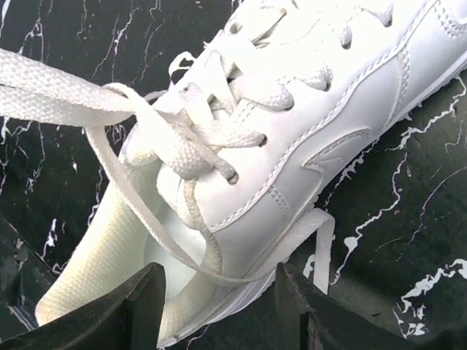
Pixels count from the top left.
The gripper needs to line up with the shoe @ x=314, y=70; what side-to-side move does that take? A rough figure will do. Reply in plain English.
For the fingers to line up with the shoe @ x=314, y=70, the hand should shift 3 centimetres right.
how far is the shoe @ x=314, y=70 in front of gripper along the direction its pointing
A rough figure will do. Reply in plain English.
The along-axis distance from the fingertips to the shoe @ x=314, y=70 works out to 3 centimetres.
